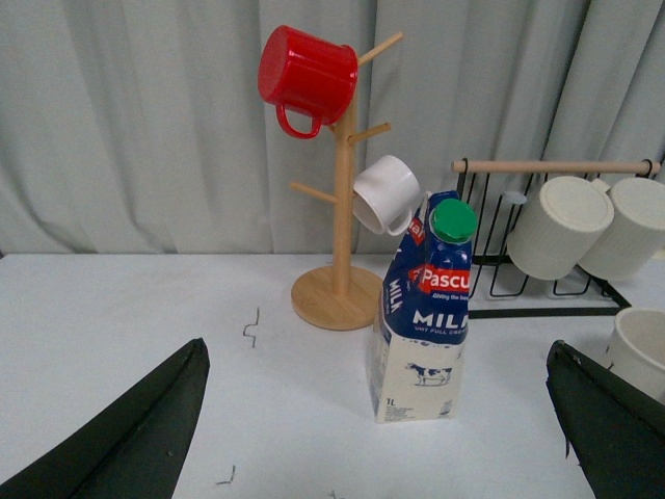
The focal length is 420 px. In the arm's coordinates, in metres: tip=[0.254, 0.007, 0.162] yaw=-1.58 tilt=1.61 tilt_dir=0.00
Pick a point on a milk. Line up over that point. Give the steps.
Milk: at (425, 313)
Going straight down, the gripper lands: below the image
Error right in the image ≈ 0.062 m
Error up in the image ≈ 0.166 m
Image right, in the arm's axes = (cos(yaw), sin(yaw)) = (cos(-1.58), sin(-1.58)) = (-0.009, -1.000)
Image up, in the arm's axes = (-sin(yaw), cos(yaw)) = (1.000, -0.009)
Move = error right × image right + error up × image up = 0.062 × (-0.009, -1.000) + 0.166 × (1.000, -0.009) = (0.165, -0.063) m
New position = tip + move = (0.254, 0.007) + (0.165, -0.063) = (0.419, -0.056) m
Length of the move = √(0.165² + (-0.063)²) = 0.177 m
Lined up to begin with (within 0.02 m)? 0.177 ≥ 0.02, so no
